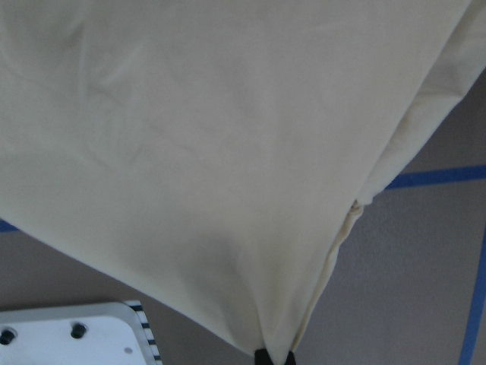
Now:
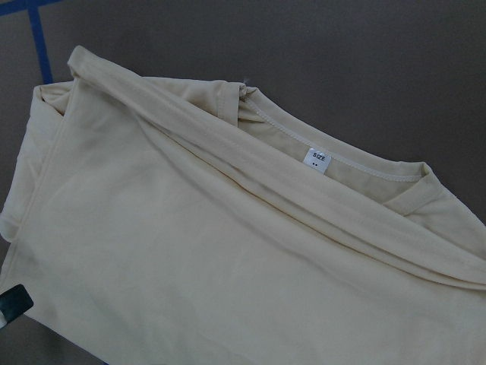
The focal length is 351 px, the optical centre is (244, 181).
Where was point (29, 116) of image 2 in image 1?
out of view
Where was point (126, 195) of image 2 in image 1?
out of view
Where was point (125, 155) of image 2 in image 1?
out of view
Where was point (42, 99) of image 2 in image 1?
out of view
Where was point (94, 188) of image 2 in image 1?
out of view
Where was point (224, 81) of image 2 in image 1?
out of view
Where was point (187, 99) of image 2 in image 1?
out of view
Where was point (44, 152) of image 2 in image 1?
out of view
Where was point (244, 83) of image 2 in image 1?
out of view
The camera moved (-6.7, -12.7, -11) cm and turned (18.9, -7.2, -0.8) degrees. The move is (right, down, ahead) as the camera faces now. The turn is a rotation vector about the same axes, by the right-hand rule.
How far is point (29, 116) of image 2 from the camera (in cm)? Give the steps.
Same point in image 1: out of view, so can't triangulate
Depth by eye ≈ 32.3 cm
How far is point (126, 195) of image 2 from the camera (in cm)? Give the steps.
Same point in image 1: out of view, so can't triangulate
Depth by eye ≈ 32.1 cm
